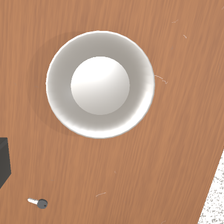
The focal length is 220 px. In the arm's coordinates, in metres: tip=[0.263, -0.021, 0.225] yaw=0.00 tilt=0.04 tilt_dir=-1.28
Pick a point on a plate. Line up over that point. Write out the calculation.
Plate: pixel (100, 84)
Where the gripper would land: (102, 82)
Gap right in the image ≈ -0.003 m
Gap up in the image ≈ -0.004 m
Image right, in the arm's axes = (cos(yaw), sin(yaw)) = (cos(0.00), sin(0.00)) = (1.000, 0.000)
Image up, in the arm's axes = (-sin(yaw), cos(yaw)) = (0.000, 1.000)
Move = gap right · image right + gap up · image up = -0.003 · (1.000, 0.000) + (-0.004) · (0.000, 1.000) = (-0.003, -0.004) m
Target = tip + move = (0.263, -0.021) + (-0.003, -0.004) = (0.260, -0.025) m
Distance to move = √((-0.003)² + (-0.004)²) = 0.005 m
Lined up before the move (within 0.02 m)? 0.005 < 0.02, so yes
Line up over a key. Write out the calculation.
Key: pixel (39, 202)
Where the gripper would land: (102, 82)
Gap right in the image ≈ -0.113 m
Gap up in the image ≈ -0.214 m
Image right, in the arm's axes = (cos(yaw), sin(yaw)) = (cos(0.00), sin(0.00)) = (1.000, 0.000)
Image up, in the arm's axes = (-sin(yaw), cos(yaw)) = (0.000, 1.000)
Move = gap right · image right + gap up · image up = -0.113 · (1.000, 0.000) + (-0.214) · (0.000, 1.000) = (-0.113, -0.214) m
Target = tip + move = (0.263, -0.021) + (-0.113, -0.214) = (0.150, -0.235) m
Distance to move = √((-0.113)² + (-0.214)²) = 0.242 m
Lined up before the move (within 0.02 m)? 0.242 ≥ 0.02, so no
